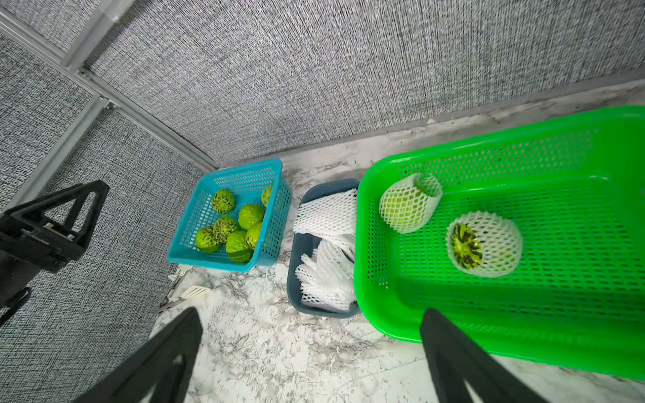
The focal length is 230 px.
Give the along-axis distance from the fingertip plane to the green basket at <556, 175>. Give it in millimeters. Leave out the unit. 253
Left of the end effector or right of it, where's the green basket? right
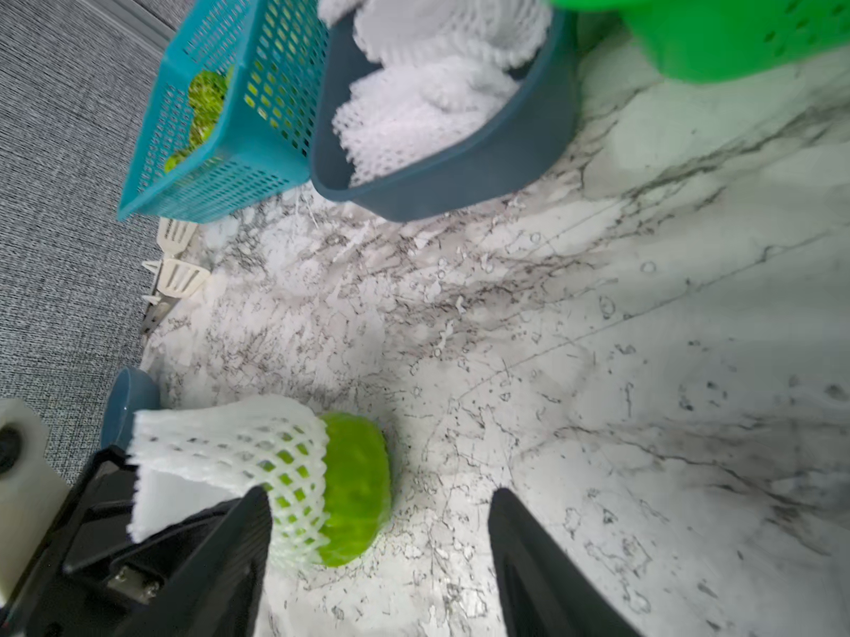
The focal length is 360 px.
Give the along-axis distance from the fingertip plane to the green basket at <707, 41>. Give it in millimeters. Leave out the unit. 99
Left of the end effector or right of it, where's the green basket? right
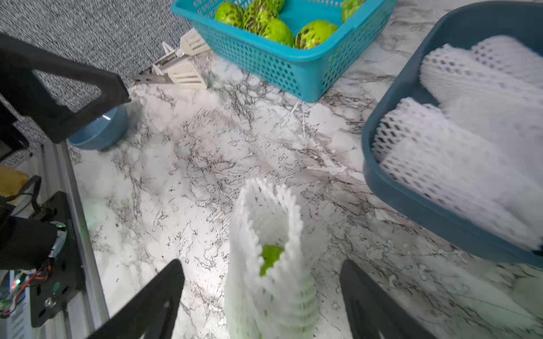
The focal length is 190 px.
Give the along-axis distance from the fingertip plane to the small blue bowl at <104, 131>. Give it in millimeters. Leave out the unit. 281
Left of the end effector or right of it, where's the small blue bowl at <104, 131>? left
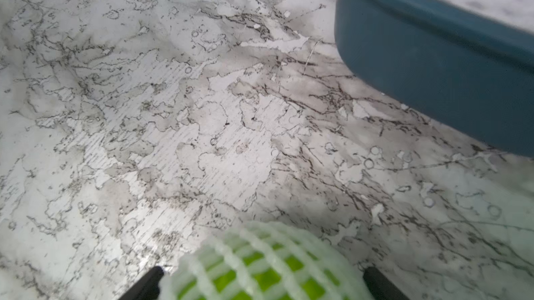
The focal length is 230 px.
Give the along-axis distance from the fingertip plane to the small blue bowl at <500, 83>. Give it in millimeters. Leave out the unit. 24
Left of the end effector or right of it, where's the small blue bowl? right
